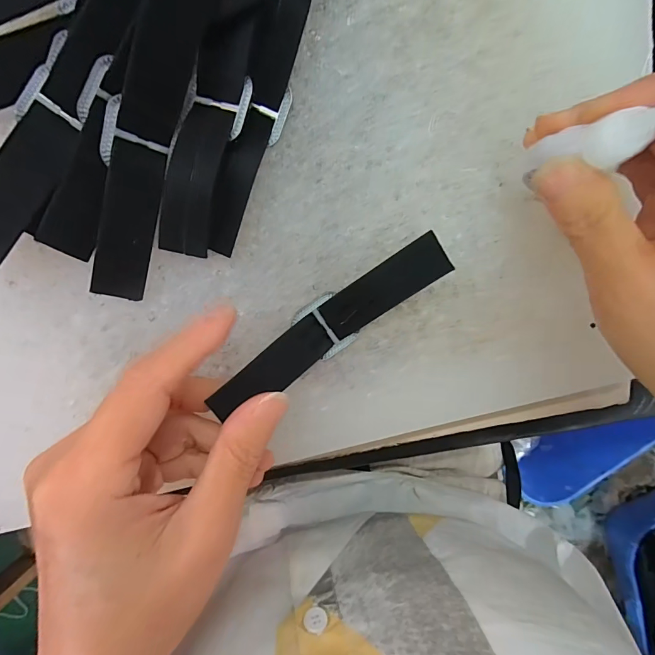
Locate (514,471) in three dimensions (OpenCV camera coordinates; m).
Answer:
(0.193, 0.148, 0.394)

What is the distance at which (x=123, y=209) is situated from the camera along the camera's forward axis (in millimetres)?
153

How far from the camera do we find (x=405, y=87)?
0.559 ft

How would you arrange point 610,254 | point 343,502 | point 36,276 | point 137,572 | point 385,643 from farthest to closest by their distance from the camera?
point 343,502 > point 385,643 > point 36,276 > point 610,254 > point 137,572

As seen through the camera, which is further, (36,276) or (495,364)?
(495,364)

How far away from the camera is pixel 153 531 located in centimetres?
12.7

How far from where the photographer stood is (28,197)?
14.4cm

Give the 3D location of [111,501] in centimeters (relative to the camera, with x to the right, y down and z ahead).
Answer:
(-6.6, 5.3, 11.7)

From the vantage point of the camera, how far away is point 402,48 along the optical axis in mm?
167

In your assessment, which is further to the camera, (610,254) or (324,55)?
(324,55)

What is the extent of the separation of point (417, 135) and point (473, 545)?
235mm

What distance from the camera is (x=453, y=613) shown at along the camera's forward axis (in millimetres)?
190

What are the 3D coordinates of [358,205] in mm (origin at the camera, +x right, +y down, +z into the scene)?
(14, -57, 177)

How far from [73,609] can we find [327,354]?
12.5 cm

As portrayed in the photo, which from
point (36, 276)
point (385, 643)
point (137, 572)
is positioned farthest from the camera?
point (385, 643)

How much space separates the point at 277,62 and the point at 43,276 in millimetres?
132

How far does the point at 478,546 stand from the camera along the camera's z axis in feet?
0.766

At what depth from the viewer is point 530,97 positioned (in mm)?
177

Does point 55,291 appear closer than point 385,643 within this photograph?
Yes

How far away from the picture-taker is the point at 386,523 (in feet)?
0.837

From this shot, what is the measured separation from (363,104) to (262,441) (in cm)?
15.1

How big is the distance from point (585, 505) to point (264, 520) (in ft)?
4.517

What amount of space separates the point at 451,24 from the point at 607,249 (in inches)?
4.64
